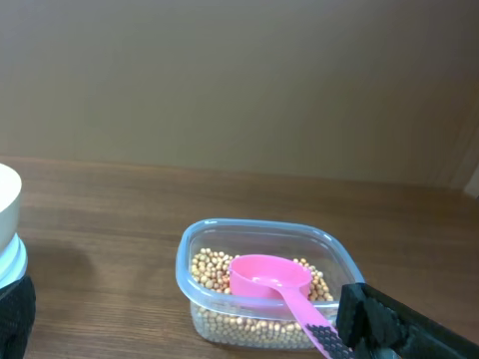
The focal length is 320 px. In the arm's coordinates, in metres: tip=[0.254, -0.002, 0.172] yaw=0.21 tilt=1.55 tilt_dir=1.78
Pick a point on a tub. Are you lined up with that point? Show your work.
Tub: at (226, 325)
Going straight down, the gripper lands: below the image
Error right in the image ≈ 0.038 m
Error up in the image ≈ 0.117 m
Image right, in the arm's axes = (cos(yaw), sin(yaw)) = (cos(0.21), sin(0.21)) = (0.978, 0.208)
Image up, in the arm's axes = (-sin(yaw), cos(yaw)) = (-0.208, 0.978)
Move = error right * image right + error up * image up = 0.038 * (0.978, 0.208) + 0.117 * (-0.208, 0.978) = (0.013, 0.122) m
New position = tip + move = (0.254, -0.002) + (0.013, 0.122) = (0.267, 0.120) m
Distance to move = sqrt(0.013^2 + 0.122^2) = 0.123 m
Lined up (within 0.02 m)? 0.123 >= 0.02, so no
